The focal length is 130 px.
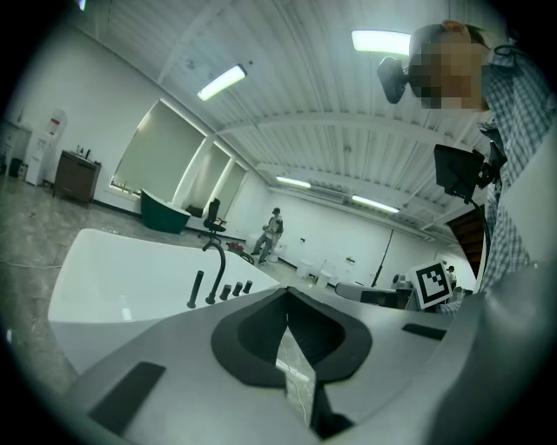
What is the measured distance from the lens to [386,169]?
236.4 cm

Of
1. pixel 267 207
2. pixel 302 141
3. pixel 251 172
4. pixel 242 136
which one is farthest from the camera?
pixel 267 207

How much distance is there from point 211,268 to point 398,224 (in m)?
5.339

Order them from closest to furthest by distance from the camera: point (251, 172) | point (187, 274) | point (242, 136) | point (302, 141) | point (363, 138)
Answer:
point (187, 274)
point (363, 138)
point (302, 141)
point (242, 136)
point (251, 172)

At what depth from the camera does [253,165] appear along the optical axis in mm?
4815

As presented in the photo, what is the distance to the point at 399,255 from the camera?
3.697m

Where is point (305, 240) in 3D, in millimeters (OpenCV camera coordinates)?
(951, 774, 5283)

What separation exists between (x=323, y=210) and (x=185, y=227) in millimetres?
5033

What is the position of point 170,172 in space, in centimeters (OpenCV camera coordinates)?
(-316.8, -139.5, 294.3)

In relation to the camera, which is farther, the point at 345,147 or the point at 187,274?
the point at 345,147

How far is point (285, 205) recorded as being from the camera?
5921mm

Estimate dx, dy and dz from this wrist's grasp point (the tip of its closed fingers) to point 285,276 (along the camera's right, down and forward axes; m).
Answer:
(0.119, 1.653, 3.741)

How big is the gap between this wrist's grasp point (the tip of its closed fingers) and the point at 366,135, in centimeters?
279.4

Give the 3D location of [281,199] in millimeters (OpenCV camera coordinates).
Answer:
(-10, -1031, 6067)

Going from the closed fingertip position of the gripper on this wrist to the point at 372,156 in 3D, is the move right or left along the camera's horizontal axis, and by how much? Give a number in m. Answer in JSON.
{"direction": "right", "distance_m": 1.876}

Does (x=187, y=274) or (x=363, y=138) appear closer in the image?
(x=187, y=274)

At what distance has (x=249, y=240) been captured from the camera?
5.294 metres

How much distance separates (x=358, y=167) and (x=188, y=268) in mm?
3780

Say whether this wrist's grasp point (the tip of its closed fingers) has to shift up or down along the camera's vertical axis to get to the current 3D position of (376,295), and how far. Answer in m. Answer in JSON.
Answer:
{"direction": "down", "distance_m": 0.088}

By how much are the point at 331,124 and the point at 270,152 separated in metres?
2.493

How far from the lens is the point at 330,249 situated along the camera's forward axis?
482.8 centimetres

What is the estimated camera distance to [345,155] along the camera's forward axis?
265.5cm

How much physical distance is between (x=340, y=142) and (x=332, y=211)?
308.8 cm

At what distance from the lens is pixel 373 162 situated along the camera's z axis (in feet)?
7.794

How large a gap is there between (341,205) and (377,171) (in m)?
2.058

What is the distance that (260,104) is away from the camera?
212.9 cm
